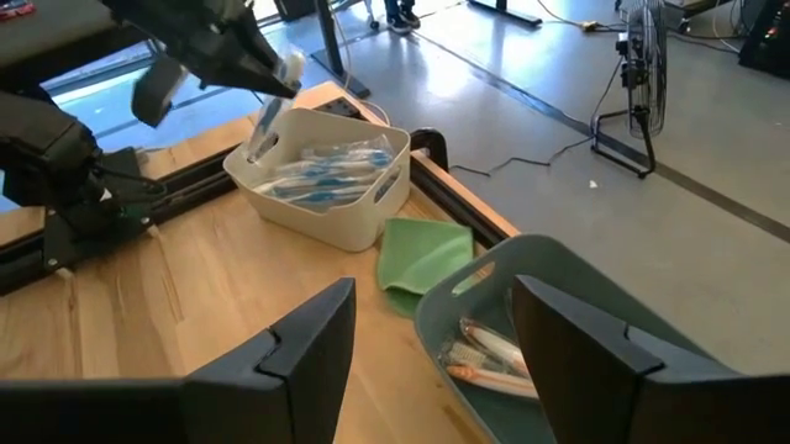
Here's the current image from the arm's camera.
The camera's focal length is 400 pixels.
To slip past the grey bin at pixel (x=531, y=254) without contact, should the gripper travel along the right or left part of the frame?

Left

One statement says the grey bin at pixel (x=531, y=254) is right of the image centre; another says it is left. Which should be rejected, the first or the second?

The second

